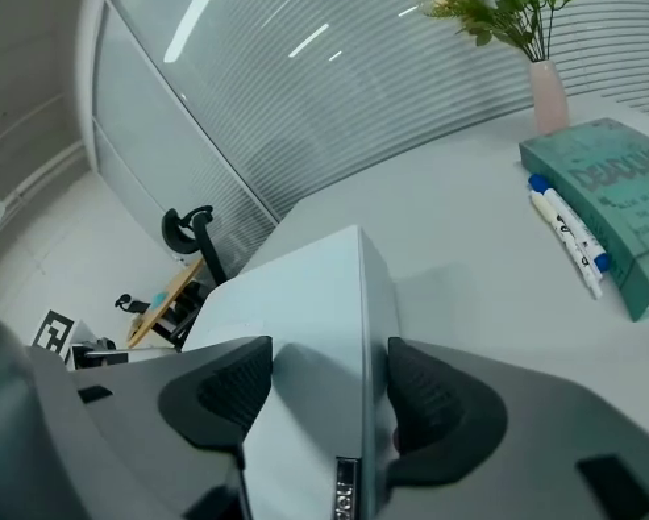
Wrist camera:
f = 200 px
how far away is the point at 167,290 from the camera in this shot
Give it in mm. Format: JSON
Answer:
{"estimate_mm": 1535}
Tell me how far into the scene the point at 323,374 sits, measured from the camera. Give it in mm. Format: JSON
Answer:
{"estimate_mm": 89}
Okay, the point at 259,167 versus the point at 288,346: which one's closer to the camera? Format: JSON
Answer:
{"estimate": "point at 288,346"}
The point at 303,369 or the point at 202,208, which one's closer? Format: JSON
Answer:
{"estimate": "point at 303,369"}
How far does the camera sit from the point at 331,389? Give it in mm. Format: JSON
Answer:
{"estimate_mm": 83}
